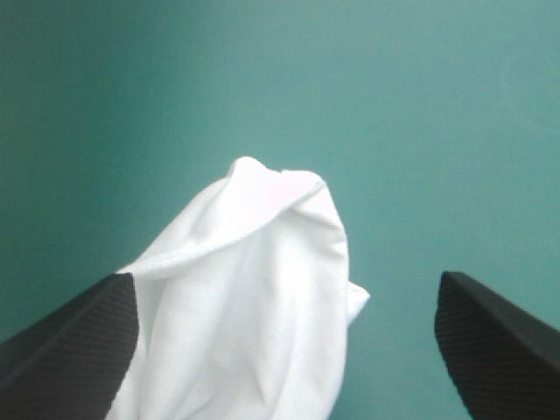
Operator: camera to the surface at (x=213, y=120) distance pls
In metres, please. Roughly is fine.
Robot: It's roughly 0.25 m from the lens.
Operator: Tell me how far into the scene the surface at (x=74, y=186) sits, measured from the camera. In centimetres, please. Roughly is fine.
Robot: Looks like 22 cm.
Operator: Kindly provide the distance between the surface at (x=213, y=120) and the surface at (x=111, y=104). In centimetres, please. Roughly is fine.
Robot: Estimated: 6 cm.
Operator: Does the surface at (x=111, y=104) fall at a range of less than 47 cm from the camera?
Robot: yes
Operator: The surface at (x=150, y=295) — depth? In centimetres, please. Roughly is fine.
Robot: Its depth is about 20 cm.
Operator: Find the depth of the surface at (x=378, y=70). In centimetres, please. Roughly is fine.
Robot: Approximately 27 cm.
